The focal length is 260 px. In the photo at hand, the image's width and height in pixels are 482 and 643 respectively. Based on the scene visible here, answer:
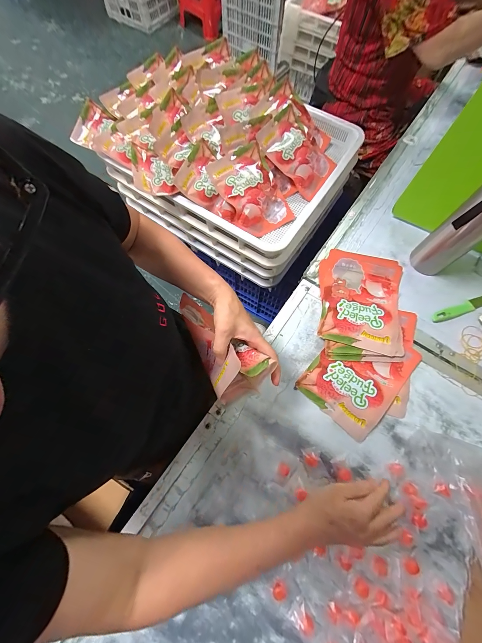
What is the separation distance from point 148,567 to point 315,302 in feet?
1.676

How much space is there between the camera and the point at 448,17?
53.6 centimetres

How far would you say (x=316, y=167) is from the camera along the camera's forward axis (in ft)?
2.260

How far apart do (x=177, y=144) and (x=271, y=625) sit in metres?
0.982

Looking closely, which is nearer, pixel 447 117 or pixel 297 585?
pixel 297 585

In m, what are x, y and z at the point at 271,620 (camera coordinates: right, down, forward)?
(0.046, 0.451, 0.385)

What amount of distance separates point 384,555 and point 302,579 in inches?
5.46

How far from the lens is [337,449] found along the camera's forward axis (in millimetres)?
466

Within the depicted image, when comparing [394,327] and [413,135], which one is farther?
[413,135]

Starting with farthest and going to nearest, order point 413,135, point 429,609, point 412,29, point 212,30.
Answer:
point 212,30, point 413,135, point 412,29, point 429,609

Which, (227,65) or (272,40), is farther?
(272,40)

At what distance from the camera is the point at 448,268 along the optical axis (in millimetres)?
582

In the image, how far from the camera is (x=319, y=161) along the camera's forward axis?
0.699m

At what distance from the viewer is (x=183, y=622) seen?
1.265 ft

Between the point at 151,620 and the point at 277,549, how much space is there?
157 millimetres

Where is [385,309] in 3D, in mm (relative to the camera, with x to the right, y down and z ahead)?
(311, -25, 549)

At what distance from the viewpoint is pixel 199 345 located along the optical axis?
0.427 meters

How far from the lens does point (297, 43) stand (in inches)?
41.24

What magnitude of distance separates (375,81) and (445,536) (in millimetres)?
1095

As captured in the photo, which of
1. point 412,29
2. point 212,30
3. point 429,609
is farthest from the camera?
point 212,30

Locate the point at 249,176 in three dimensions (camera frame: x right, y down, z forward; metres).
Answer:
(0.023, -0.370, 0.649)

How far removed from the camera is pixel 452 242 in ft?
1.616

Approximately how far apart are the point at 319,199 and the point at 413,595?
2.640 ft
